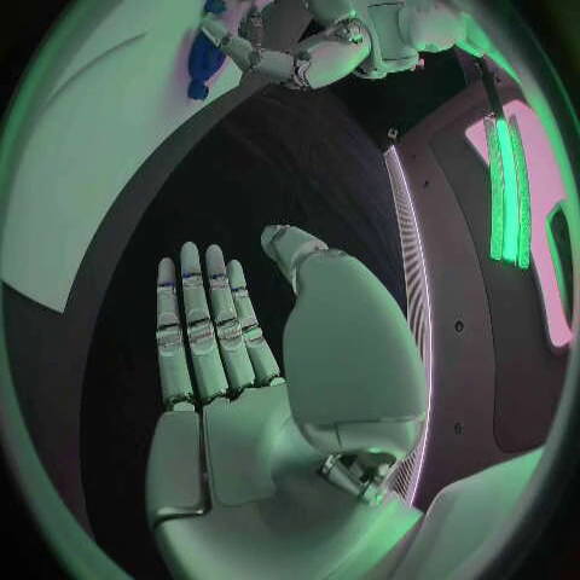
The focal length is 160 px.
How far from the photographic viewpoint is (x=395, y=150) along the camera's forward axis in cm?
186.8

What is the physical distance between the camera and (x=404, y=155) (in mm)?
1729

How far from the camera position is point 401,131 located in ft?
5.47

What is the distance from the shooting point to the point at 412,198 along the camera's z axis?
1.62 m
